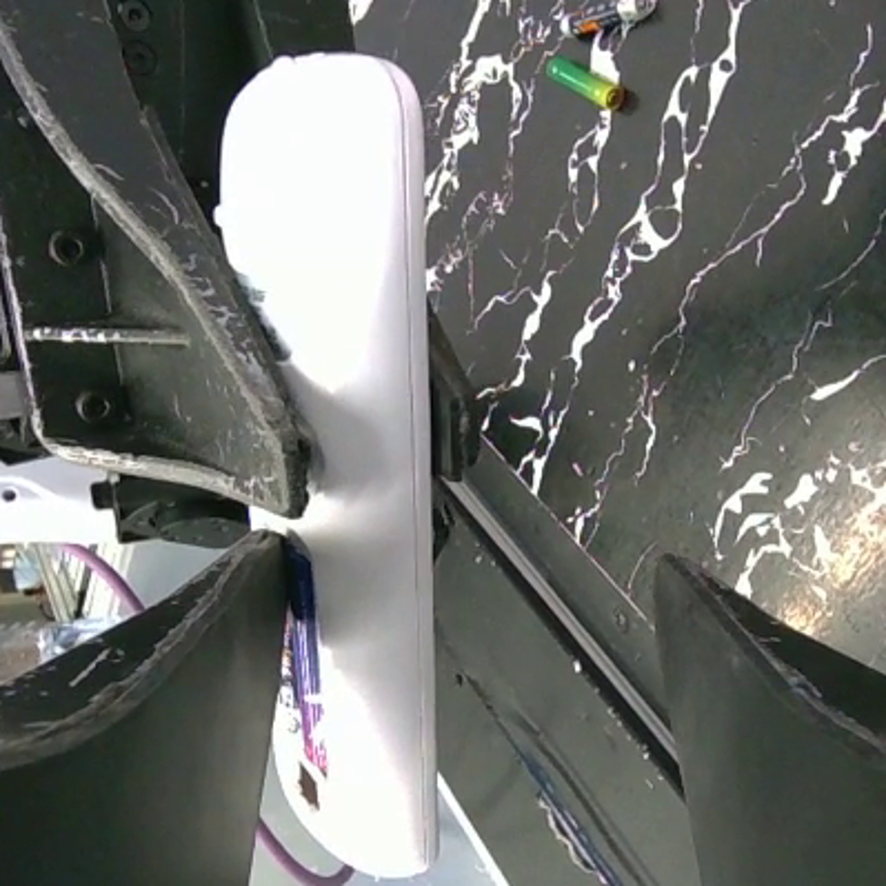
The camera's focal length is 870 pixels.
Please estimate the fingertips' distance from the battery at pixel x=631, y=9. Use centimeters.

Approx. 30.0 cm

